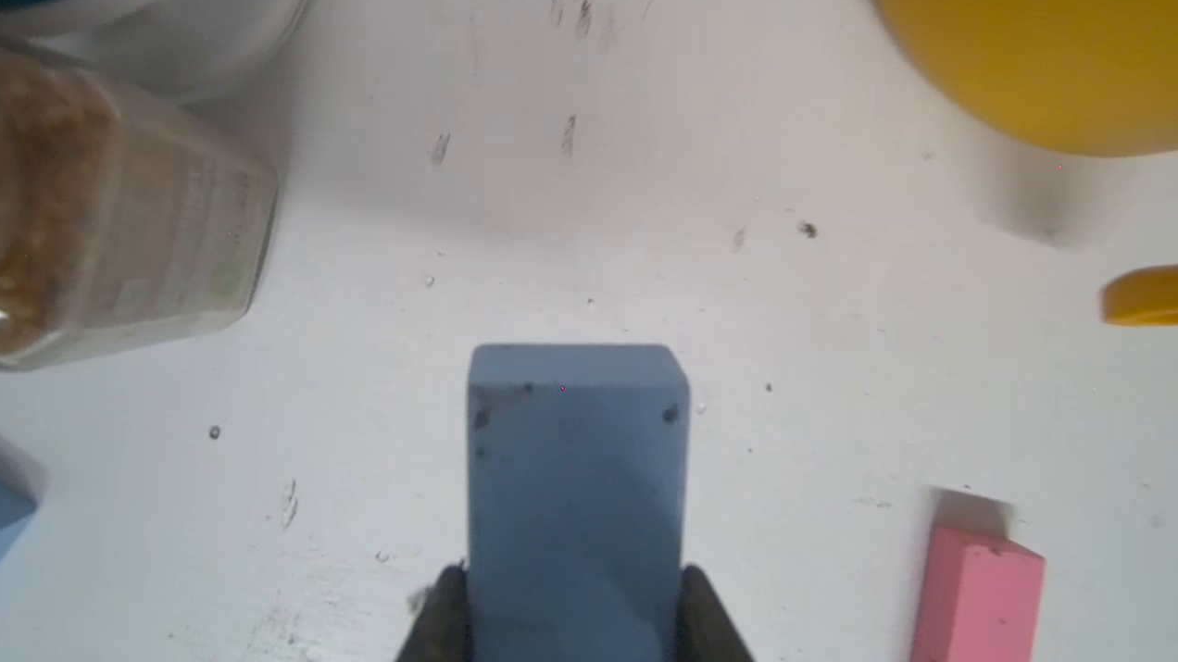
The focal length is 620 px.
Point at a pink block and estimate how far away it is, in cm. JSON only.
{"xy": [983, 576], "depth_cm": 19.1}
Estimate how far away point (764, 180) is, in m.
0.204
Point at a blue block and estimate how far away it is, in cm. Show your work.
Location: (576, 414)
Endpoints: (469, 575), (680, 575)
Apparent size = 680 - 469 = 211 px
Real size ≈ 2.8 cm
Distance from the camera = focal length × real size / apparent size = 620 × 2.8 / 211 = 8.2 cm
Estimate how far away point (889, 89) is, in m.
0.211
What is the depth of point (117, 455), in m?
0.177
